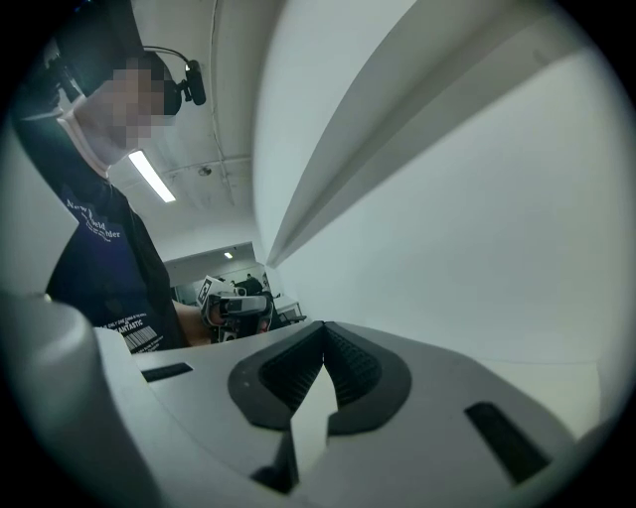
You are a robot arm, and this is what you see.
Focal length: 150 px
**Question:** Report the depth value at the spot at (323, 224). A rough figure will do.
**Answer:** 82 cm.

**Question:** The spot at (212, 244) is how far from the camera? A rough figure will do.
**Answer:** 278 cm.

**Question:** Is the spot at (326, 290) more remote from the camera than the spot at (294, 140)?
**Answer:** Yes.

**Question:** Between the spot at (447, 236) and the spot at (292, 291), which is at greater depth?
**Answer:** The spot at (292, 291).

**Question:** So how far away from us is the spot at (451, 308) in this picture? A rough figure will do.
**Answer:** 31 cm.

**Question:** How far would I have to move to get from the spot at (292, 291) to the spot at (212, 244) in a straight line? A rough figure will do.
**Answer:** 222 cm.

